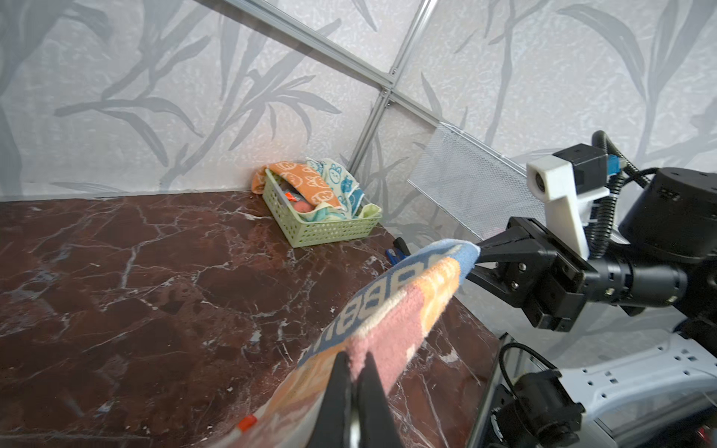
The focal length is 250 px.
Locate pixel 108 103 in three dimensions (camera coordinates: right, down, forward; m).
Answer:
(-0.428, -0.192, 0.432)

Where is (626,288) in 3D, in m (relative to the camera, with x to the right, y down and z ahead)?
(0.247, 0.056, 0.231)

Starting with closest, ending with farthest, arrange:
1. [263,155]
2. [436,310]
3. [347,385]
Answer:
[347,385] < [436,310] < [263,155]

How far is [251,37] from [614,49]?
777mm

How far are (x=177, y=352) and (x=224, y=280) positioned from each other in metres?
0.130

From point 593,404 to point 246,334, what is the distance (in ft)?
1.786

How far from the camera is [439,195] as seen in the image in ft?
2.391

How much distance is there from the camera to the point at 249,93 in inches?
22.90

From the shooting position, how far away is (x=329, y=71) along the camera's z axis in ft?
2.261

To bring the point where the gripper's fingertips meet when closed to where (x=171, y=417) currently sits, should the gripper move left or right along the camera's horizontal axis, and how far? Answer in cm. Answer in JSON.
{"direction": "left", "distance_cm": 21.6}

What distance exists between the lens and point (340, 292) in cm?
56.4

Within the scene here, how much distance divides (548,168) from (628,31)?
629mm

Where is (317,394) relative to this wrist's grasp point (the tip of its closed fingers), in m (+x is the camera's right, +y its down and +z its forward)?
(-0.016, 0.017, 0.012)

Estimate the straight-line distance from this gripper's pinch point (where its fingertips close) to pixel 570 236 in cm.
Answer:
23.6

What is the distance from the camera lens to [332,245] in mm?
677

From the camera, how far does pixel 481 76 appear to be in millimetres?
705

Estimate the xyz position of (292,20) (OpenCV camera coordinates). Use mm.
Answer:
(-139, -406, 540)

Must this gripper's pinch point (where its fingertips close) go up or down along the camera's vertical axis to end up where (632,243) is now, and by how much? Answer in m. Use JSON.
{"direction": "up", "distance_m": 0.033}

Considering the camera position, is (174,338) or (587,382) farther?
(587,382)

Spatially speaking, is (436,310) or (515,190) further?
(515,190)

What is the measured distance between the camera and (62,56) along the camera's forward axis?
369mm

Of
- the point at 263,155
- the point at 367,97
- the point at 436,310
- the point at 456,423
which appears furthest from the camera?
the point at 367,97

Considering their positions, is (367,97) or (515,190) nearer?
(515,190)

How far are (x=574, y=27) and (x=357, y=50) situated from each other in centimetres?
51.8

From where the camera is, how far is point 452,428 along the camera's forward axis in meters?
0.441

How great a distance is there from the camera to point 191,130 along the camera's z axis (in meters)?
0.546

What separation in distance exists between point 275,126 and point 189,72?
0.224m
